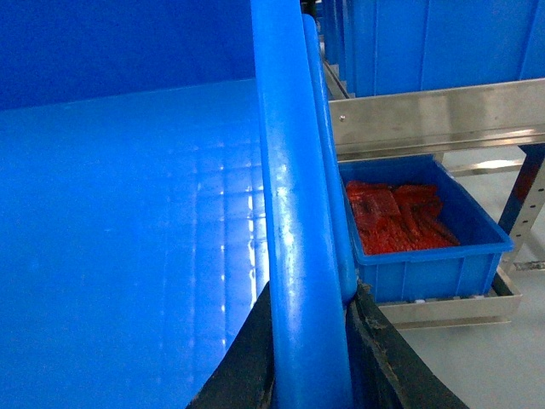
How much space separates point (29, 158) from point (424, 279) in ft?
2.724

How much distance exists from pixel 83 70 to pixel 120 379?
0.801 ft

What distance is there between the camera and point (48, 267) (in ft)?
0.841

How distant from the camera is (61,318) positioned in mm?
241

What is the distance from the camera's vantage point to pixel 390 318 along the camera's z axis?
92.5 centimetres

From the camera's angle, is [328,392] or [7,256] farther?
[7,256]

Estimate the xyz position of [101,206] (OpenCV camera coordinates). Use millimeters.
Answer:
(-141, -5, 270)

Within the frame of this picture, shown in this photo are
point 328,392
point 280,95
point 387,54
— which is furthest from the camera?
point 387,54

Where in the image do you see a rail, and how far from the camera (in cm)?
(435,119), 52.5 cm

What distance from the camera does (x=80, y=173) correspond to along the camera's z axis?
0.925 ft

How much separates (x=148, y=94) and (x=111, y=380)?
0.228 m

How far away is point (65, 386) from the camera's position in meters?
0.218

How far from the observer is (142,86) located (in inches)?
11.63

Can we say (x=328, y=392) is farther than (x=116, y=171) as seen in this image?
No

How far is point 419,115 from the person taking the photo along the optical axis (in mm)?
521

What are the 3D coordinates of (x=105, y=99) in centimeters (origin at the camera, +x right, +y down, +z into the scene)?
(-15.5, -10.2, 30.2)

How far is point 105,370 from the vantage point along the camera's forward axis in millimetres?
222

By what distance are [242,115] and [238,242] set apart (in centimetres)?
11.1
